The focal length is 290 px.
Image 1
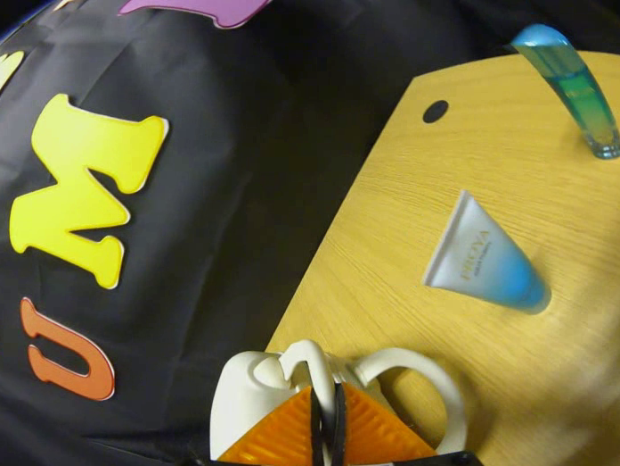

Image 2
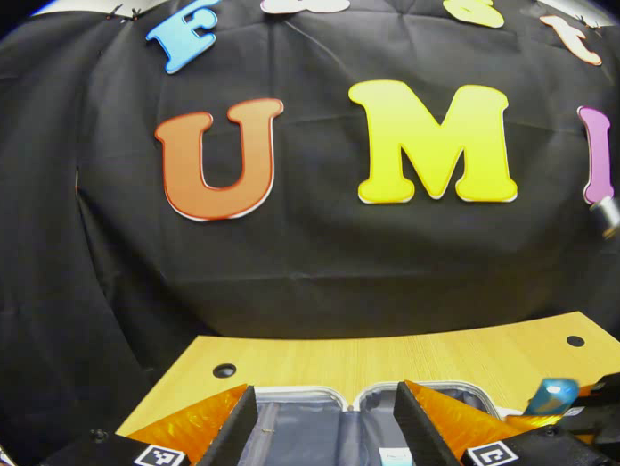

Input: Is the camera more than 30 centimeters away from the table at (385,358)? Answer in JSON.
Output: {"result": true}
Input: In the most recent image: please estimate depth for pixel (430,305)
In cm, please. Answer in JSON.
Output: {"result_cm": 55.2}
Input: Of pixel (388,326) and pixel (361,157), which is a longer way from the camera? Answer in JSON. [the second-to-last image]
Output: {"result": "pixel (361,157)"}
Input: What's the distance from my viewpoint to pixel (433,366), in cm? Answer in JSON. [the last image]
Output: {"result_cm": 44.9}
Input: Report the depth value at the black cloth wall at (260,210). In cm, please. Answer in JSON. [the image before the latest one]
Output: {"result_cm": 46.2}
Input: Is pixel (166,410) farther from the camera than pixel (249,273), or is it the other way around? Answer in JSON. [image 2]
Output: {"result": "pixel (249,273)"}
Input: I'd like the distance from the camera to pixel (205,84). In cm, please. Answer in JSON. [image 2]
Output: {"result_cm": 55.1}
